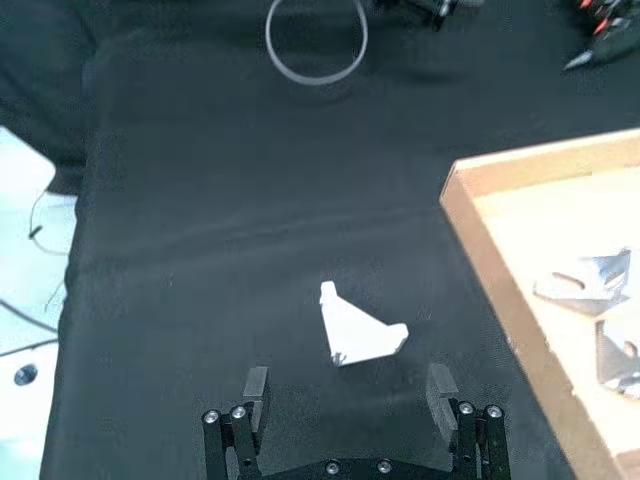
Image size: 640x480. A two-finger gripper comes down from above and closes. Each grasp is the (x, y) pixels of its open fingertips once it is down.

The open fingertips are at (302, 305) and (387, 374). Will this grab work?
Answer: Yes

